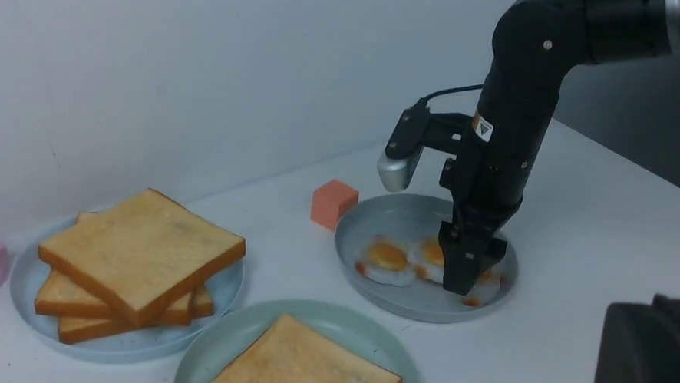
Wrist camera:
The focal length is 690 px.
Of the surface at [199, 331] and the surface at [612, 338], which lies nearer to the camera? Tell me briefly.
Answer:
The closer one is the surface at [612, 338].
Which one is less deep in the scene, the surface at [656, 279] or the surface at [450, 13]? Tell me briefly.
Answer:
The surface at [656, 279] is the nearer one.
distance camera the surface at [415, 152]
Answer in cm. Tell me briefly.
Answer:
Looks like 54.3cm.
